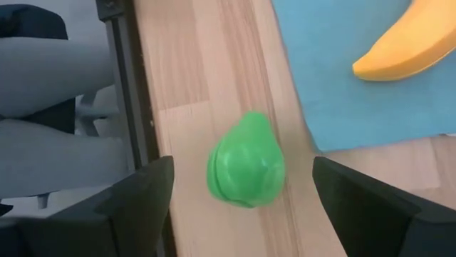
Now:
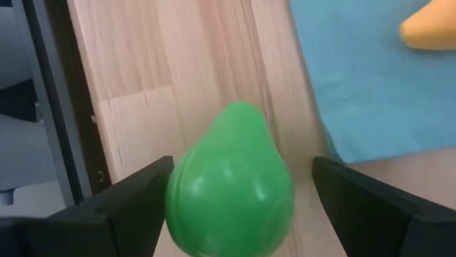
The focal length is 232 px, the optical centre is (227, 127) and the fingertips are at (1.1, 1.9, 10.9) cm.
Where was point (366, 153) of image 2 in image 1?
[334, 145]
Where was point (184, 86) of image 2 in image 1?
[217, 102]
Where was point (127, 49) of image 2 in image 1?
[180, 76]
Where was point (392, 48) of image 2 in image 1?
[351, 80]
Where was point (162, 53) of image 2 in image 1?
[203, 80]
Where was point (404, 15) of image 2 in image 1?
[357, 59]
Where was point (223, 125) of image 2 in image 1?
[244, 125]
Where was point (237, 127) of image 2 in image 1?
[253, 127]
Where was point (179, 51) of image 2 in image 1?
[214, 78]
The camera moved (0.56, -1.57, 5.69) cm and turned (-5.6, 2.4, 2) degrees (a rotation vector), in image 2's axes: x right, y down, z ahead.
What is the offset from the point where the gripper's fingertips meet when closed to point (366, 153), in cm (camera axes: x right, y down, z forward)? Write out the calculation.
Match in image 1: (334, 145)
Lens distortion: small
Without the rotation = (334, 145) rotated by (5.6, -2.4, -2) degrees = (322, 119)
Shift in x = 322 − 366 = -44 px
Pixels from centre = 322 − 227 = 95 px
Depth = (focal length × move right − pixels from centre × move ahead) ÷ shift = (232 × 0.56 − 95 × 5.69) ÷ (-44) = (129.92 − 540.55) ÷ (-44) = -410.63 ÷ (-44) = 9.3 cm
Right of the camera = (x − centre x) × depth ÷ focal length = (366 − 227) × 9.3 ÷ 232 = 5.6 cm
Down from the camera = (y − centre y) × depth ÷ focal length = (153 − 127) × 9.3 ÷ 232 = 1.0 cm
Offset = (right, down, depth) − fingertips = (5.6, 1.0, 9.3) − (1.1, 1.9, 10.9) = (4.5, -0.9, -1.6) cm
Is that point where the fingertips would close? maybe
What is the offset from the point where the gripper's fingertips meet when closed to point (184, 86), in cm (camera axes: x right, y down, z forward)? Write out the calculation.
Match in image 1: (217, 102)
Lens distortion: small
Without the rotation = (217, 102) rotated by (5.6, -2.4, -2) degrees = (206, 79)
Shift in x = 206 − 184 = 22 px
Pixels from centre = 206 − 227 = -21 px
Depth = (focal length × move right − pixels from centre × move ahead) ÷ shift = (232 × 0.56 − (-21) × 5.69) ÷ 22 = (129.92 − (-119.49)) ÷ 22 = 249.41 ÷ 22 = 11.3 cm
Right of the camera = (x − centre x) × depth ÷ focal length = (184 − 227) × 11.3 ÷ 232 = -2.1 cm
Down from the camera = (y − centre y) × depth ÷ focal length = (86 − 127) × 11.3 ÷ 232 = -2.0 cm
Offset = (right, down, depth) − fingertips = (-2.1, -2.0, 11.3) − (1.1, 1.9, 10.9) = (-3.2, -3.9, 0.4) cm
Is that point where the fingertips would close? no
